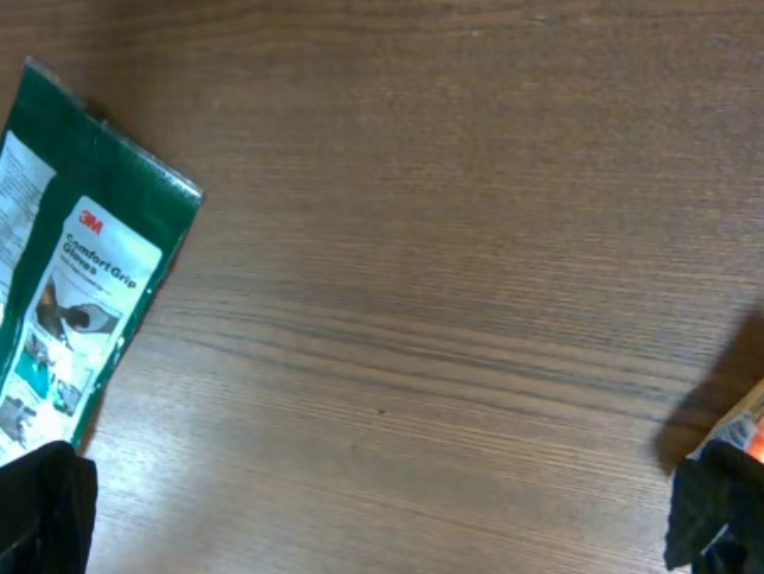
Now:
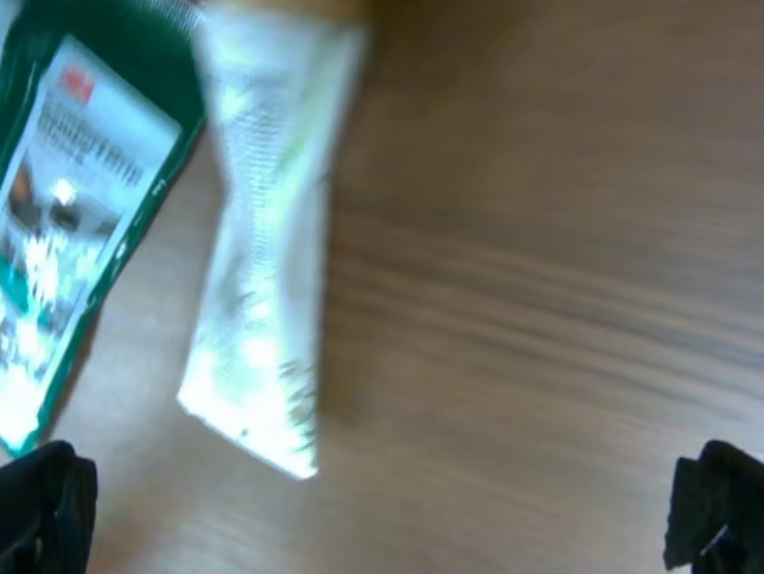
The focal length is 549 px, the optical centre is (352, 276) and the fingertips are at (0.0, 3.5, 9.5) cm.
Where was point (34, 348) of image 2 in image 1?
[50, 428]
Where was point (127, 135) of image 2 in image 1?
[125, 259]
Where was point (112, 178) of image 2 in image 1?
[112, 290]
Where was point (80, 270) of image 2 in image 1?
[88, 361]
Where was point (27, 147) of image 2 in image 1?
[52, 272]
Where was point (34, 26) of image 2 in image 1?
[62, 188]
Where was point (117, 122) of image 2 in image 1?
[118, 249]
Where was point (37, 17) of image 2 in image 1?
[64, 183]
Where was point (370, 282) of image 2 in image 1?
[301, 348]
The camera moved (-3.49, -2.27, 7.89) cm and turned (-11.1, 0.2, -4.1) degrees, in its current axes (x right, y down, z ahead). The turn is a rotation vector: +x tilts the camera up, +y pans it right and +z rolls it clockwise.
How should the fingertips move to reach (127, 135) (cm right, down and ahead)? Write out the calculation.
In image 1: (125, 259)
Lens distortion: small
Without the rotation = (125, 259) rotated by (11.1, -0.2, 4.1) degrees = (122, 134)
Shift in x = 122 - 127 = -5 px, too small to triangulate
Estimated depth ≈ 22.7 cm
Right of the camera = (x - centre x) · depth / focal length = (127 - 352) · 22.7 / 549 = -9.3 cm
Down from the camera = (y - centre y) · depth / focal length = (135 - 276) · 22.7 / 549 = -5.8 cm
Offset = (right, down, depth) - fingertips = (-9.3, -5.8, 22.7) - (0.0, 3.5, 9.5) = (-9.3, -9.3, 13.2) cm
Between the fingers? no
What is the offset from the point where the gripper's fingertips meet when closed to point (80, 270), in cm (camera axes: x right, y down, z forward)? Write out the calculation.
In image 1: (88, 361)
Lens distortion: small
Without the rotation = (88, 361) rotated by (11.1, -0.2, 4.1) degrees = (86, 235)
Shift in y = 235 - 270 = -35 px
Pixels from centre = 235 - 276 = -41 px
Depth = (focal length · move down - pixels from centre · move ahead) / shift = (549 · (-2.27) - (-41) · 7.89) / (-35) = (-1246.23 - (-323.49)) / (-35) = -922.74 / (-35) = 26.4 cm
Right of the camera = (x - centre x) · depth / focal length = (80 - 352) · 26.4 / 549 = -13.1 cm
Down from the camera = (y - centre y) · depth / focal length = (270 - 276) · 26.4 / 549 = -0.3 cm
Offset = (right, down, depth) - fingertips = (-13.1, -0.3, 26.4) - (0.0, 3.5, 9.5) = (-13.1, -3.8, 16.9) cm
Between the fingers? no
